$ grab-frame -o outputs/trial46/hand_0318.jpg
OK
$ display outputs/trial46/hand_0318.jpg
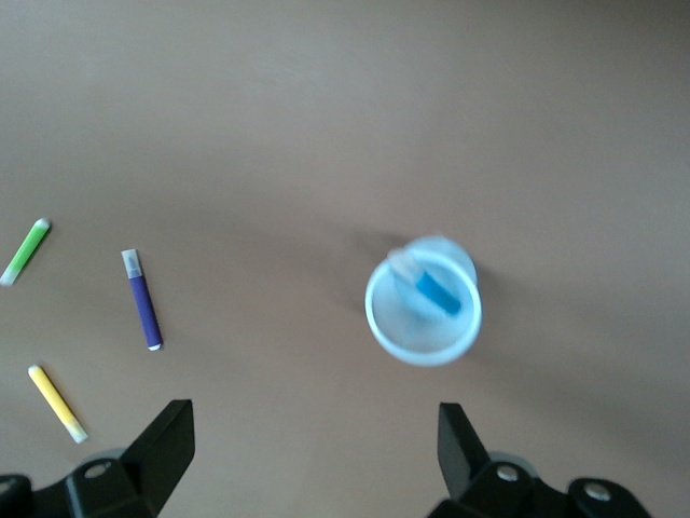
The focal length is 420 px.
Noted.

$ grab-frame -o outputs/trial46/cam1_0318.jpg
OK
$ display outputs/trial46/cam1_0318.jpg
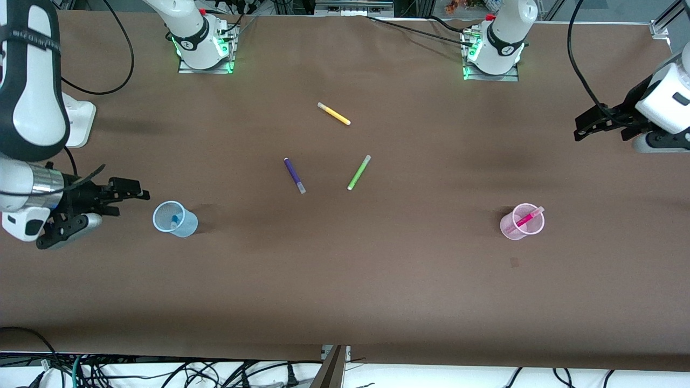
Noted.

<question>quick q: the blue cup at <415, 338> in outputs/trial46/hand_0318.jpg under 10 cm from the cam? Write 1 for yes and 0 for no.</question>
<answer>0</answer>
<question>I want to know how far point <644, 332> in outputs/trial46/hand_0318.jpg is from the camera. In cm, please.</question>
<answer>36.5 cm from the camera.</answer>
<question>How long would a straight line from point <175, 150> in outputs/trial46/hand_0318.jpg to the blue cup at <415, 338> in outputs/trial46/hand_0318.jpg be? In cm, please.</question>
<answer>Approximately 34.2 cm.</answer>
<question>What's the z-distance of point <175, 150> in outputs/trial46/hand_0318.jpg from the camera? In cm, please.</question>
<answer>That's 47.8 cm.</answer>
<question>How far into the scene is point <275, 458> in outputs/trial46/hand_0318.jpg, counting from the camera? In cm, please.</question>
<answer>51.9 cm, roughly.</answer>
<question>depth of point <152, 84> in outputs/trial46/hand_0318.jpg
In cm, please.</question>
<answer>47.1 cm or so.</answer>
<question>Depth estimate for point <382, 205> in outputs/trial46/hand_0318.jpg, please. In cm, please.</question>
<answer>Close to 41.5 cm.</answer>
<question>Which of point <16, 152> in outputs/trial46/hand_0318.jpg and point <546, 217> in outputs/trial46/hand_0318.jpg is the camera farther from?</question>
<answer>I'd go with point <16, 152> in outputs/trial46/hand_0318.jpg.</answer>
